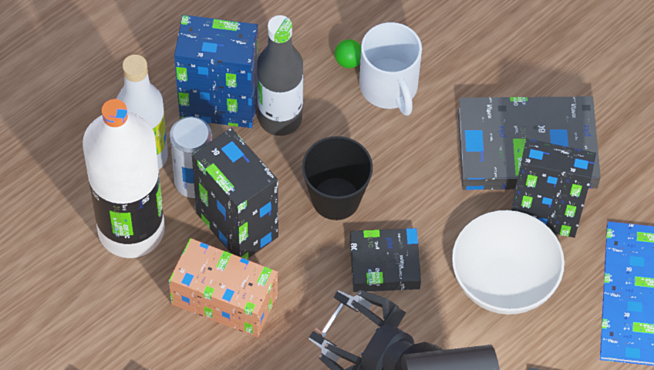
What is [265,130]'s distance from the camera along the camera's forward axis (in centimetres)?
285.0

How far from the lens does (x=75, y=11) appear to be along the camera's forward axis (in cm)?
293.5

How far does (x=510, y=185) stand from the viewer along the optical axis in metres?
2.806

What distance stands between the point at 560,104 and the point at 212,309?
1.818ft

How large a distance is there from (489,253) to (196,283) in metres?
0.393

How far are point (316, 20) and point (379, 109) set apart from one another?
0.166 metres

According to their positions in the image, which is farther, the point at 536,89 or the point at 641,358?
the point at 536,89

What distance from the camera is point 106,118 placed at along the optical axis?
2499mm

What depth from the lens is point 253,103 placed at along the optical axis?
2.817m

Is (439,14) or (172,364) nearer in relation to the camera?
(172,364)

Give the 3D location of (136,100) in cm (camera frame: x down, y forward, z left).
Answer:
(-10.7, 267.0, 24.1)

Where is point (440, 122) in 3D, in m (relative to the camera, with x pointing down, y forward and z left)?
(-0.084, 2.862, -0.154)

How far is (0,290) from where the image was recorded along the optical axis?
8.968ft

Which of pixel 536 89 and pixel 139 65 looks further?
pixel 536 89

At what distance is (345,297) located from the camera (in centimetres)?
261.1

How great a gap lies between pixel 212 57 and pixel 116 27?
0.265 meters

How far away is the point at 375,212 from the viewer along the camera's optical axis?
2.796 meters
